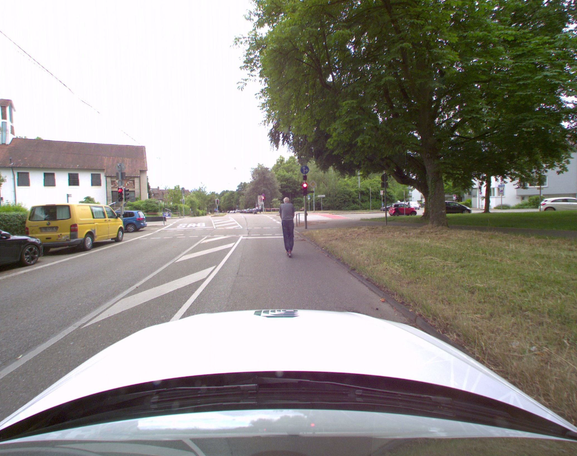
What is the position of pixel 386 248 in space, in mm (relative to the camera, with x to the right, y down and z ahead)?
(2632, 523, 7587)

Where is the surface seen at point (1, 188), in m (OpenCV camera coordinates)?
(-18.27, -2.41, 15.81)

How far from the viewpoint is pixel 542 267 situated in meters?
5.04

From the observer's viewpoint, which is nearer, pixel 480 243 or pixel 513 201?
pixel 480 243

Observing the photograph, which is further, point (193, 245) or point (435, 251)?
point (193, 245)

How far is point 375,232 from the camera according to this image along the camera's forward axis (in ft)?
38.0

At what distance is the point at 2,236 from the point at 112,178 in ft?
148

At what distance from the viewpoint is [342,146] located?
13.0 m

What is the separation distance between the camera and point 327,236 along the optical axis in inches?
459

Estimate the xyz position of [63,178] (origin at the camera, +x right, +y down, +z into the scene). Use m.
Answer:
(-38.12, -8.25, 42.52)

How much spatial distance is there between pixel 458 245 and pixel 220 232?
43.8 ft

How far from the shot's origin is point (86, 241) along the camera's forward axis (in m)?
10.5

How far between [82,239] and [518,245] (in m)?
14.0

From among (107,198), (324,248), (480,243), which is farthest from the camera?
(107,198)

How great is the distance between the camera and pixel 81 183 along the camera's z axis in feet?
144

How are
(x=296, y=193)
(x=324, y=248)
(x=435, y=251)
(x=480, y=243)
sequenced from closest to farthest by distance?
(x=435, y=251)
(x=480, y=243)
(x=324, y=248)
(x=296, y=193)

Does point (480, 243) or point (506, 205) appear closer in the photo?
point (480, 243)

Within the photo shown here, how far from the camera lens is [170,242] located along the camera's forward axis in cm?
1235

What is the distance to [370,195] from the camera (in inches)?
1992

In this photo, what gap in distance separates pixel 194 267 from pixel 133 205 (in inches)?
1606

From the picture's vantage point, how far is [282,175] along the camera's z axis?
67206 millimetres

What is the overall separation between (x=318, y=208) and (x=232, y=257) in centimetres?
4306

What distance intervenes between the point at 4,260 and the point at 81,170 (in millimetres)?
47554
